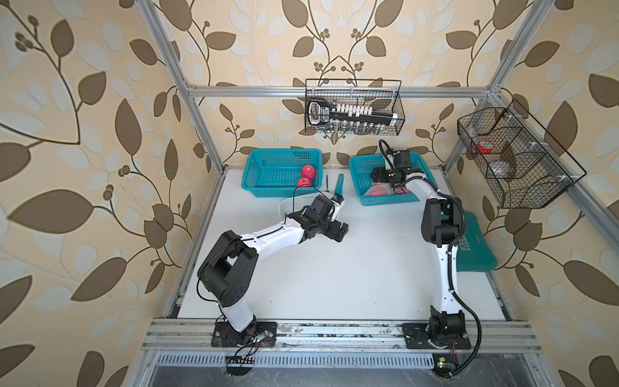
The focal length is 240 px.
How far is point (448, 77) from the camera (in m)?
0.904
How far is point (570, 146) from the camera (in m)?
0.650
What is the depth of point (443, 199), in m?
0.683
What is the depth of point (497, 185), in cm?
66.5
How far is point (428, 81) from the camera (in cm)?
91.6
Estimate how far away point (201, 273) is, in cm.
48.9
